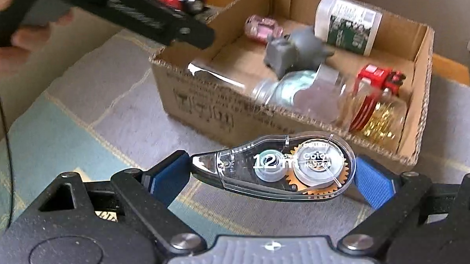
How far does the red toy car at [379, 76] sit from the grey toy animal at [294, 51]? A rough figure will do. roughly 0.10 metres
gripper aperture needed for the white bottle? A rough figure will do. roughly 0.08 metres
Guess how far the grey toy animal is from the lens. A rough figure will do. roughly 0.32 metres
